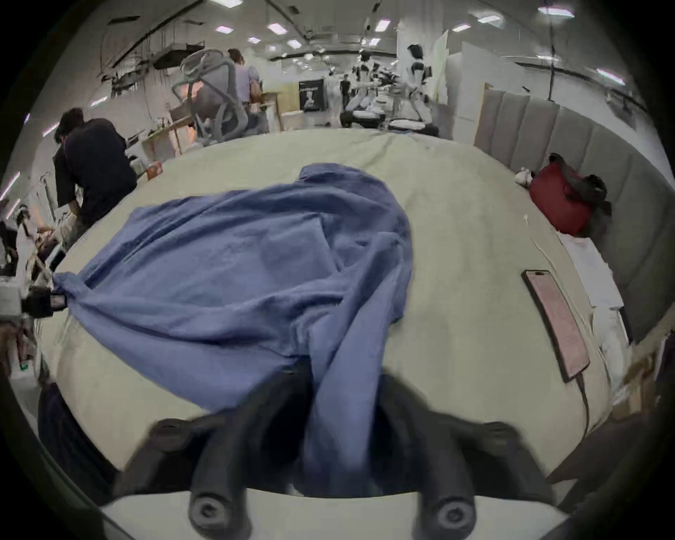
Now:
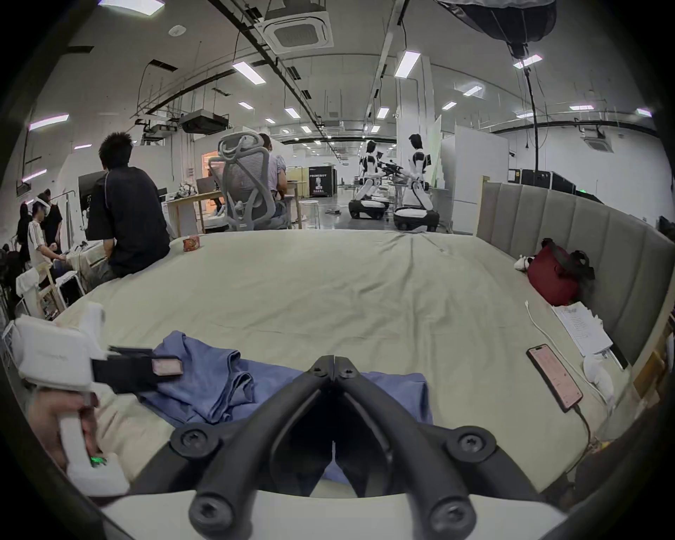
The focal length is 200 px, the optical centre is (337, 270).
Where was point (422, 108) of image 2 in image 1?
[428, 25]
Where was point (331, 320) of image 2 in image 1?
hidden
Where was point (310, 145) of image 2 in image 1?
[301, 60]
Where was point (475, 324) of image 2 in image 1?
[447, 219]
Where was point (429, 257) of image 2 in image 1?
[405, 150]
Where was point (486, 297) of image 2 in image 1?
[470, 195]
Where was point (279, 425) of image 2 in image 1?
on the gripper
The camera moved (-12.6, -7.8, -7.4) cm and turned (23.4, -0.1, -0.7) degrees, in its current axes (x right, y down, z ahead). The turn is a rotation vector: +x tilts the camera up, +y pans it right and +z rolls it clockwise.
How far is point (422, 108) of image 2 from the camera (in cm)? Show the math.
Same point in image 1: (428, 25)
Lens distortion: too large to triangulate
Depth by eye ≈ 374.8 cm
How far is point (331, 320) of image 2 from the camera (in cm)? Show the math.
Same point in image 1: hidden, so can't triangulate
Depth by eye ≈ 38.9 cm
